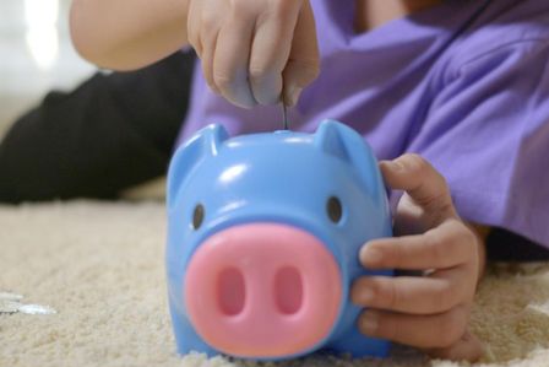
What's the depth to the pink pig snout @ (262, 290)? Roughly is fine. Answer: about 57 cm
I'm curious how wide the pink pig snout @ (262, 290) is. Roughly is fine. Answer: about 6 cm
